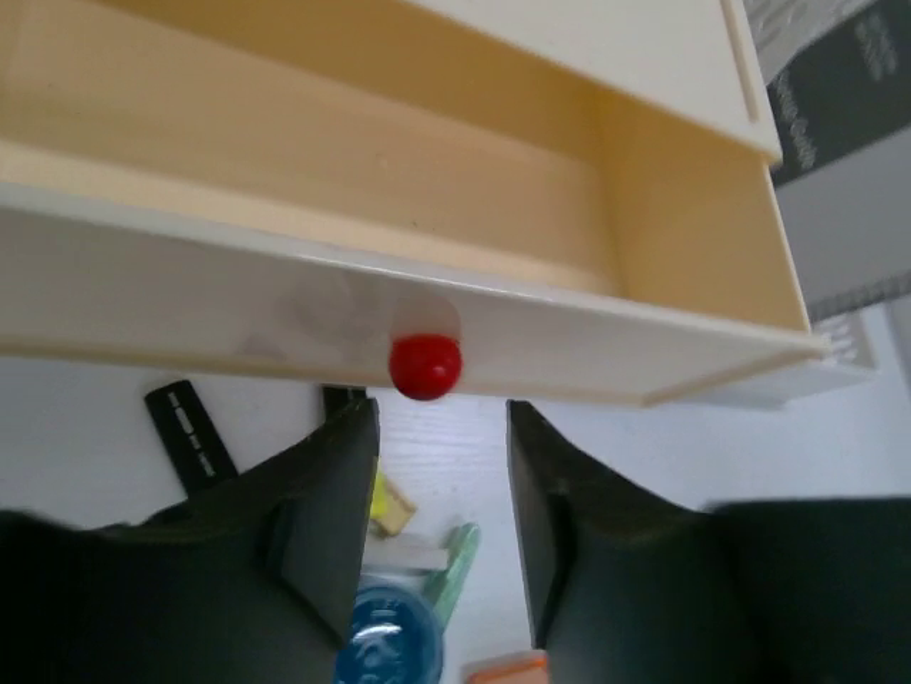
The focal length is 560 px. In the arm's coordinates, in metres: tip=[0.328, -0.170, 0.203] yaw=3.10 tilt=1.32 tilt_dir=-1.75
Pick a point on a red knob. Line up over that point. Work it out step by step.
Red knob: at (424, 362)
Going straight down, the gripper lands at: (437, 410)
Offset right in the image ≈ -0.010 m
Offset up in the image ≈ 0.008 m
Image right, in the arm's axes = (cos(yaw), sin(yaw)) = (cos(3.10), sin(3.10)) = (-0.999, 0.042)
Image up, in the arm's axes = (-sin(yaw), cos(yaw)) = (-0.042, -0.999)
Move = offset right * image right + offset up * image up = -0.010 * (-0.999, 0.042) + 0.008 * (-0.042, -0.999) = (0.010, -0.008) m
Target = tip + move = (0.328, -0.170) + (0.010, -0.008) = (0.338, -0.178) m
Length of the move = sqrt(0.010^2 + (-0.008)^2) = 0.013 m
Lined up already (within 0.02 m)? 0.013 < 0.02, so yes
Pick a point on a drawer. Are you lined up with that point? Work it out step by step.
Drawer: at (266, 185)
Going straight down, the gripper lands at: (437, 410)
Offset right in the image ≈ -0.050 m
Offset up in the image ≈ 0.072 m
Image right, in the arm's axes = (cos(yaw), sin(yaw)) = (cos(3.10), sin(3.10)) = (-0.999, 0.042)
Image up, in the arm's axes = (-sin(yaw), cos(yaw)) = (-0.042, -0.999)
Move = offset right * image right + offset up * image up = -0.050 * (-0.999, 0.042) + 0.072 * (-0.042, -0.999) = (0.047, -0.074) m
Target = tip + move = (0.328, -0.170) + (0.047, -0.074) = (0.375, -0.244) m
Length of the move = sqrt(0.047^2 + (-0.074)^2) = 0.088 m
Lined up (within 0.02 m)? 0.088 >= 0.02, so no
